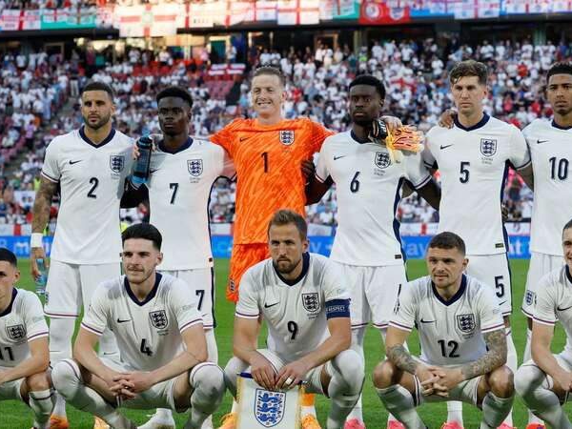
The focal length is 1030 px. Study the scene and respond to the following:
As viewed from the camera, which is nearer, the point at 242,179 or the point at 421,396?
the point at 421,396

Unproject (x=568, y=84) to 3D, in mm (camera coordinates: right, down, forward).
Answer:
(1851, -852, 6758)

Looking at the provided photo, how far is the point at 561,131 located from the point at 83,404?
3562 millimetres

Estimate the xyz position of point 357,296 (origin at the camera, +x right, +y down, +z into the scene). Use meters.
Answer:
(0.48, 0.55, 6.95)

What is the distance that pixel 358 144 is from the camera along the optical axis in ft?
23.3

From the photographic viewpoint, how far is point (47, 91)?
3635cm

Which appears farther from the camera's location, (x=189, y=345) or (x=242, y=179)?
(x=242, y=179)

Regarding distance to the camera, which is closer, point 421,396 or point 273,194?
point 421,396

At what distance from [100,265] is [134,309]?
1145 mm

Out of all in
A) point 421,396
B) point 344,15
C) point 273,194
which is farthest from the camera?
point 344,15

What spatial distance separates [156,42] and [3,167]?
955 centimetres

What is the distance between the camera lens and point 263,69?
729 centimetres

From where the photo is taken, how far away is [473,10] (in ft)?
111

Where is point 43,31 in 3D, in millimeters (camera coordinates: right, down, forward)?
(-9104, -6851, 38889)

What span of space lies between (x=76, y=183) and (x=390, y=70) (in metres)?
28.0

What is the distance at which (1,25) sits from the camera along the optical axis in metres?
38.9

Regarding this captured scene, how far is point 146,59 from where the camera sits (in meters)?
38.7

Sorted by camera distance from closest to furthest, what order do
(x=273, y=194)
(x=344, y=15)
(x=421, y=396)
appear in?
1. (x=421, y=396)
2. (x=273, y=194)
3. (x=344, y=15)

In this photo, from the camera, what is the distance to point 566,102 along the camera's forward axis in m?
6.84

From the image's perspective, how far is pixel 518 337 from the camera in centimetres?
1165

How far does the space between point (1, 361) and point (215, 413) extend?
165cm

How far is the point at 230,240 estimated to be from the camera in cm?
2482

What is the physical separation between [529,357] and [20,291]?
3290 millimetres
